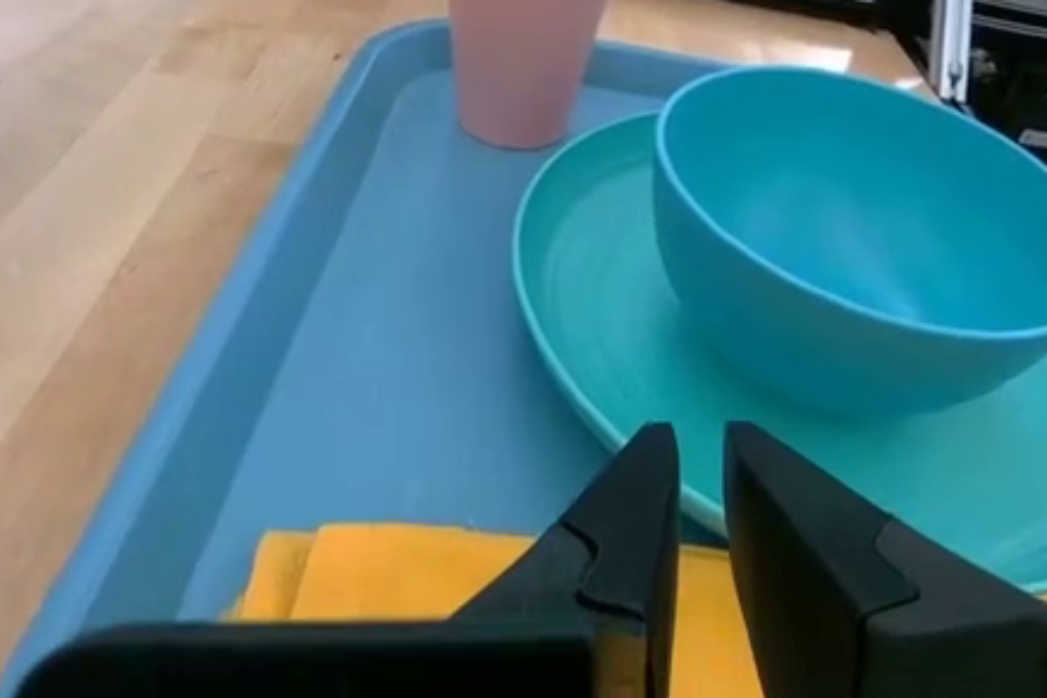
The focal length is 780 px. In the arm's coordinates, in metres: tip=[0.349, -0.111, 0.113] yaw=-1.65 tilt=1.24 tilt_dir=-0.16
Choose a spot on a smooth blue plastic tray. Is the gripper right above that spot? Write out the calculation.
Smooth blue plastic tray: pixel (362, 328)
Spot straight below the gripper: below the picture
Offset right in the picture ≈ -0.079 m
Offset up in the picture ≈ 0.140 m
Picture right, in the arm's axes = (cos(yaw), sin(yaw)) = (cos(-1.65), sin(-1.65)) = (-0.079, -0.997)
Picture up, in the arm's axes = (-sin(yaw), cos(yaw)) = (0.997, -0.079)
Move = offset right × picture right + offset up × picture up = -0.079 × (-0.079, -0.997) + 0.140 × (0.997, -0.079) = (0.146, 0.068) m
Target = tip + move = (0.349, -0.111) + (0.146, 0.068) = (0.495, -0.043) m
Length of the move = √(0.146² + 0.068²) = 0.161 m
Lined up (within 0.02 m)? 0.161 ≥ 0.02, so no
